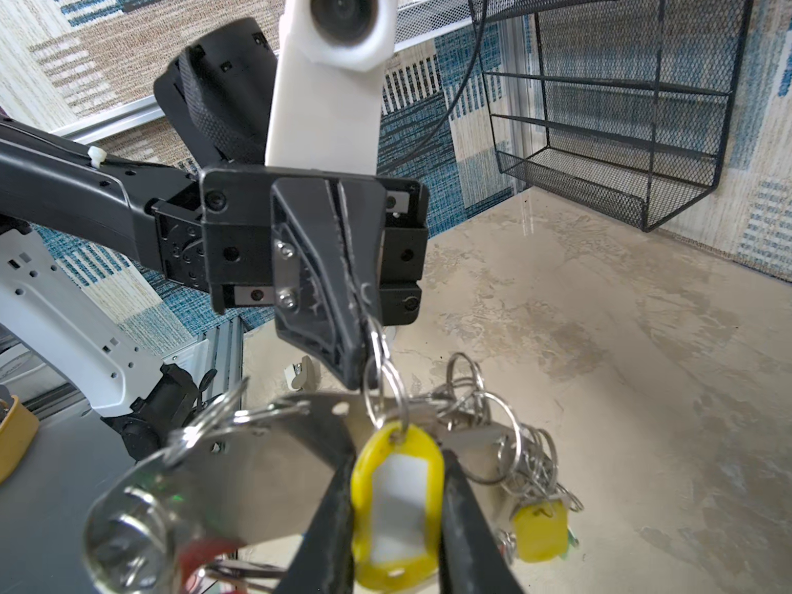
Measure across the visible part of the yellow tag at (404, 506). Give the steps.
Physical size ≈ 1.8 cm
Edge pixels: (352, 506), (441, 506)
Size in pixels = 441 - 352 = 89 px
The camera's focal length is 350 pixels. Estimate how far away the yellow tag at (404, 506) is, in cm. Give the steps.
Distance from the camera = focal length · physical size / size in pixels = 350 · 1.8 / 89 = 7.1 cm
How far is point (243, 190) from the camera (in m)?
0.135
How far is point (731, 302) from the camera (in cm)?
42.2
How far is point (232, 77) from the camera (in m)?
0.186
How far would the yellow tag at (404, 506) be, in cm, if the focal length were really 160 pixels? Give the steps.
Distance from the camera = focal length · physical size / size in pixels = 160 · 1.8 / 89 = 3.2 cm
